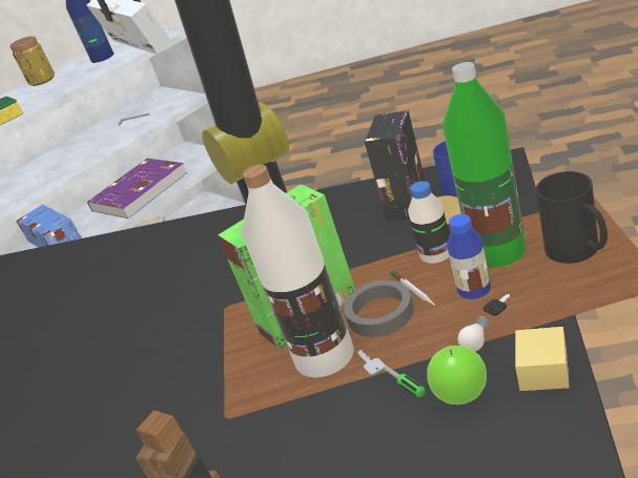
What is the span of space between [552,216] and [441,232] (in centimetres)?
17.8

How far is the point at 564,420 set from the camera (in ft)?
2.985

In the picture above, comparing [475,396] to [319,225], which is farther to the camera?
[319,225]

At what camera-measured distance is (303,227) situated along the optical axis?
984 mm

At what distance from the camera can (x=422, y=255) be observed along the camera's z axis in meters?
1.241

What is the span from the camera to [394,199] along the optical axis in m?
1.342

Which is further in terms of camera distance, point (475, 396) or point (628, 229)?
point (628, 229)

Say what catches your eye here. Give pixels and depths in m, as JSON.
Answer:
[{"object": "bottle", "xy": [484, 167], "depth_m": 1.085}, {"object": "box", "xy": [394, 162], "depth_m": 1.299}]

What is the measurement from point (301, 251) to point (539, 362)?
32.4 centimetres

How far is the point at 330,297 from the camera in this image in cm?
105.0

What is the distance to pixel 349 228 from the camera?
1.389 metres

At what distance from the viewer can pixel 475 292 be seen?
112.9 centimetres

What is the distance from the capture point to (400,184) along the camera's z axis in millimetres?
1321

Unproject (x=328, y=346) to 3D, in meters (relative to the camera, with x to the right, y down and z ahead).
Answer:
(0.013, 0.146, 1.068)

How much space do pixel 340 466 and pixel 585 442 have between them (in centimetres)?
29.2

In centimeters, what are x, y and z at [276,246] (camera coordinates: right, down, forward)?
(-5.2, 0.9, 97.3)

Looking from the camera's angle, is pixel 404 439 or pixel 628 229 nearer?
pixel 404 439

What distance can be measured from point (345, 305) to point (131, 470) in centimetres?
37.2
